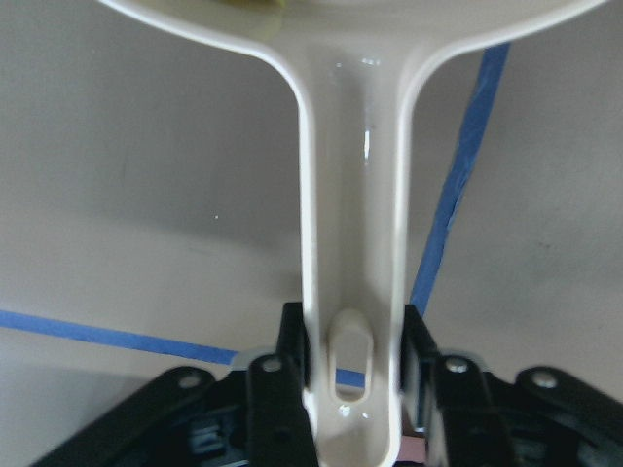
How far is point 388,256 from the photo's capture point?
143 mm

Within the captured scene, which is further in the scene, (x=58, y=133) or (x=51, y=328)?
(x=51, y=328)

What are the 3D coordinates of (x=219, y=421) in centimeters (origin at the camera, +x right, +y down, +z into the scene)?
(-2.2, 4.3, 10.1)

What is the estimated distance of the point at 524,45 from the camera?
0.656 feet

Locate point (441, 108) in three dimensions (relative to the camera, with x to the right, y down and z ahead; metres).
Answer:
(0.057, -0.057, 0.206)

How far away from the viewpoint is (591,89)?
0.205 metres

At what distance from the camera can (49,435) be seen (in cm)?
25.0

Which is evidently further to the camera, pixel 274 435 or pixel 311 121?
pixel 311 121

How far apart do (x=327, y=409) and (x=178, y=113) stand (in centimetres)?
14.1

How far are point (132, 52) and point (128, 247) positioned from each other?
0.091 metres

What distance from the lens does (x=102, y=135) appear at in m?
0.206

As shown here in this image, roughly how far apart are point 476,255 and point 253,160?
119 mm

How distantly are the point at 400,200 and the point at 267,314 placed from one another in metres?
0.118

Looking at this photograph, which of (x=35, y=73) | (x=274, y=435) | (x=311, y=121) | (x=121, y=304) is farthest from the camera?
(x=121, y=304)

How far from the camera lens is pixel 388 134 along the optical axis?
0.138 meters

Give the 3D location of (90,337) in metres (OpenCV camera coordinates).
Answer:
(-0.118, 0.055, 0.235)

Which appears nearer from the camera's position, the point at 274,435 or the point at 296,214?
the point at 274,435

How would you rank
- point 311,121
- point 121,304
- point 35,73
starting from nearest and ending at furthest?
1. point 311,121
2. point 35,73
3. point 121,304

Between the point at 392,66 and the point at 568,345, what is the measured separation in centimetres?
18.7

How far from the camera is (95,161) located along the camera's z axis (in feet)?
0.687

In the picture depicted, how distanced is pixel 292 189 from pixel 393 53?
94 mm

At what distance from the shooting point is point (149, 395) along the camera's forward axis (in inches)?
3.81

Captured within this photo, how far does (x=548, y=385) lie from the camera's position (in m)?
0.102
